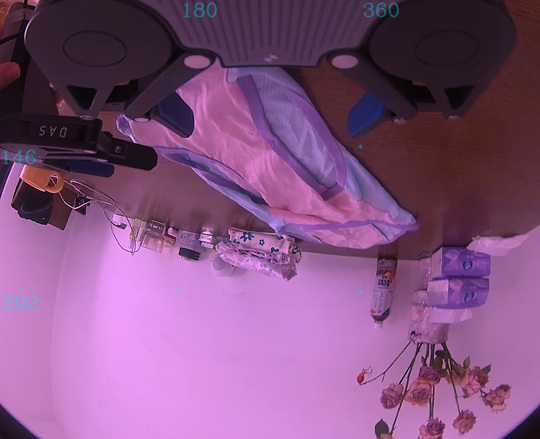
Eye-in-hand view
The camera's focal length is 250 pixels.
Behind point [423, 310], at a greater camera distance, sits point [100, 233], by 633 millimeters.
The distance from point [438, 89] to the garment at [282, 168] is 220 millimeters.
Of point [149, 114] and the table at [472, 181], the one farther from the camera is the table at [472, 181].
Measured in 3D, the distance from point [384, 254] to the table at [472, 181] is 453 millimeters.
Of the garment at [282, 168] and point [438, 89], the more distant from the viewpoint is the garment at [282, 168].
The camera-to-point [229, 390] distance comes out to 675 millimeters.
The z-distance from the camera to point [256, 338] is 737 millimeters.
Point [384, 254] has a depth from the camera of 629 millimeters.
